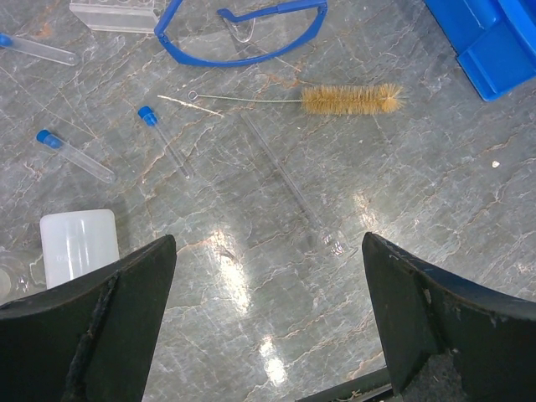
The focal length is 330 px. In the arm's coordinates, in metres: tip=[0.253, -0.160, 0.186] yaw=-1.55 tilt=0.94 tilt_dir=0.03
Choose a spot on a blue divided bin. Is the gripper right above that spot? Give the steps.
Blue divided bin: at (490, 33)
Spot straight below the gripper: (273, 232)
Error right in the picture ~ 0.187 m
Error up in the picture ~ 0.169 m
Picture right, in the arm's axes = (cos(yaw), sin(yaw)) = (cos(-1.55), sin(-1.55)) = (0.021, -1.000)
Picture up, in the arm's axes = (-sin(yaw), cos(yaw)) = (1.000, 0.021)
Move = error right * picture right + error up * picture up = 0.187 * (0.021, -1.000) + 0.169 * (1.000, 0.021) = (0.173, -0.183) m
New position = tip + move = (0.253, -0.160) + (0.173, -0.183) = (0.426, -0.343) m
Length of the move = sqrt(0.173**2 + (-0.183)**2) = 0.252 m
Lined up (within 0.02 m)? 0.252 >= 0.02, so no
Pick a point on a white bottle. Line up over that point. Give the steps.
White bottle: at (79, 240)
Spot straight below the gripper: (273, 232)
Error right in the picture ~ -0.167 m
Error up in the picture ~ -0.007 m
Picture right, in the arm's axes = (cos(yaw), sin(yaw)) = (cos(-1.55), sin(-1.55)) = (0.021, -1.000)
Picture up, in the arm's axes = (-sin(yaw), cos(yaw)) = (1.000, 0.021)
Move = error right * picture right + error up * picture up = -0.167 * (0.021, -1.000) + (-0.007) * (1.000, 0.021) = (-0.011, 0.167) m
New position = tip + move = (0.253, -0.160) + (-0.011, 0.167) = (0.242, 0.007) m
Length of the move = sqrt((-0.011)**2 + 0.167**2) = 0.167 m
Lined up before moving (within 0.02 m)? 0.167 >= 0.02, so no
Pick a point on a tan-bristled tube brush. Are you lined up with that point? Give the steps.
Tan-bristled tube brush: at (322, 100)
Spot straight below the gripper: (273, 232)
Error right in the picture ~ 0.048 m
Error up in the picture ~ 0.124 m
Picture right, in the arm's axes = (cos(yaw), sin(yaw)) = (cos(-1.55), sin(-1.55)) = (0.021, -1.000)
Picture up, in the arm's axes = (-sin(yaw), cos(yaw)) = (1.000, 0.021)
Move = error right * picture right + error up * picture up = 0.048 * (0.021, -1.000) + 0.124 * (1.000, 0.021) = (0.125, -0.045) m
New position = tip + move = (0.253, -0.160) + (0.125, -0.045) = (0.378, -0.205) m
Length of the move = sqrt(0.125**2 + (-0.045)**2) = 0.133 m
Lined up (within 0.02 m)? 0.133 >= 0.02, so no
